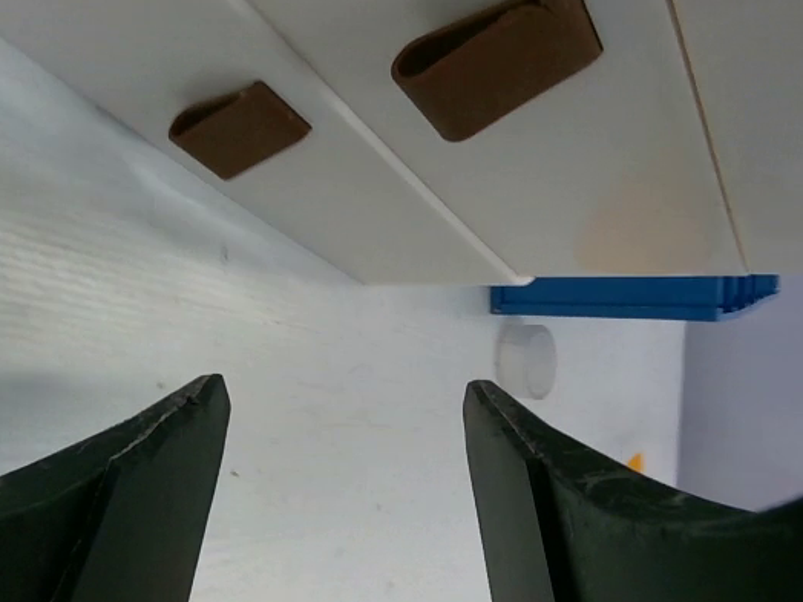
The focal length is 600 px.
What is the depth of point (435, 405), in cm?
33.2
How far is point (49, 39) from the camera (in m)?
0.154
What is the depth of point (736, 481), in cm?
81.9
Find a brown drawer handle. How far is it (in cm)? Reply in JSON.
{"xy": [485, 65], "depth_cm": 11.5}
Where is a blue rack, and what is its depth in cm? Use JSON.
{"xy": [671, 299], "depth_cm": 31.1}
